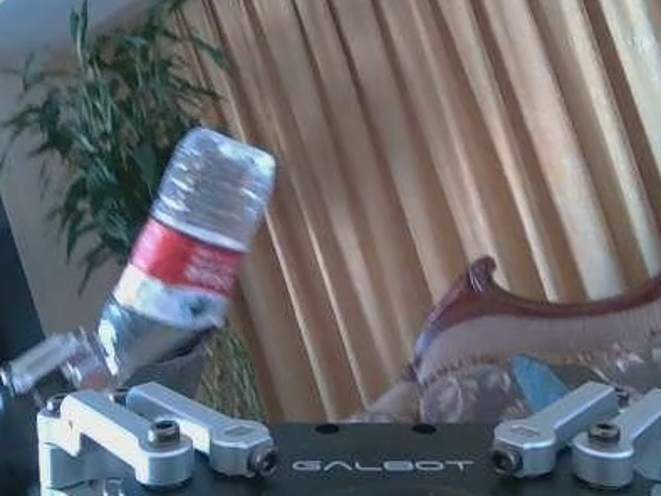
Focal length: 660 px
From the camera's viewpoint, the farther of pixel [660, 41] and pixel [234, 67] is pixel [234, 67].
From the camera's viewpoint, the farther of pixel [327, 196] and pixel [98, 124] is pixel [327, 196].
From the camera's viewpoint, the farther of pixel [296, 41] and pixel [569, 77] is pixel [296, 41].
